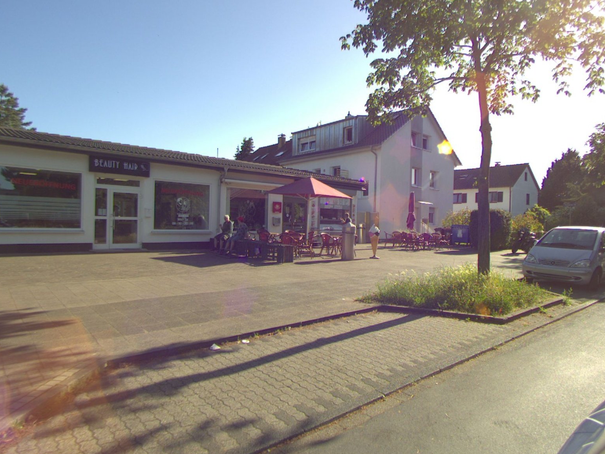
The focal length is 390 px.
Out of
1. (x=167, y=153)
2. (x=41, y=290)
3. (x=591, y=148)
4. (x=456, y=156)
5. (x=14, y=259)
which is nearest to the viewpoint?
(x=41, y=290)

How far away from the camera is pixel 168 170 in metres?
14.5

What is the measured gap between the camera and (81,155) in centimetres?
1248

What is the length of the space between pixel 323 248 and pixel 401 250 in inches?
146

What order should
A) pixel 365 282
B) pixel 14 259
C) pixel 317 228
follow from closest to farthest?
1. pixel 365 282
2. pixel 14 259
3. pixel 317 228

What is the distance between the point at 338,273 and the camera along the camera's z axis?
10223 millimetres

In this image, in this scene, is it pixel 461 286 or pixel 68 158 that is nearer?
pixel 461 286

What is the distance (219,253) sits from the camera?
13568mm

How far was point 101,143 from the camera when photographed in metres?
14.4

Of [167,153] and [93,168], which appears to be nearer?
[93,168]

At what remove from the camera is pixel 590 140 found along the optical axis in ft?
87.0

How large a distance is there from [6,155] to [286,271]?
893 cm

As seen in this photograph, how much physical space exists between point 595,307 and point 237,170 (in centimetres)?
1239

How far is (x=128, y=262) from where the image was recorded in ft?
34.8

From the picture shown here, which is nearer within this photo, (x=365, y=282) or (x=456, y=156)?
(x=365, y=282)

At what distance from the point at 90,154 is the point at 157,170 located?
2.35 m

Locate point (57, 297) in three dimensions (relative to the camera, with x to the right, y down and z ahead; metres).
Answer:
(-4.12, 1.14, 6.40)

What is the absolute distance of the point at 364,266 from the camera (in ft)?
38.6

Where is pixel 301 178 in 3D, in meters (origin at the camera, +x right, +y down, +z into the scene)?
(-0.04, -1.85, 15.46)

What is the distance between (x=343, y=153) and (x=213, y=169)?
49.8ft

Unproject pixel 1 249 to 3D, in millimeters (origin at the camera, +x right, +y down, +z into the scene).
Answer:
(-8852, 629, 11106)

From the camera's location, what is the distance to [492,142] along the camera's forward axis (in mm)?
8281

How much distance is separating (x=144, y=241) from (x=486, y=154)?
37.0 feet
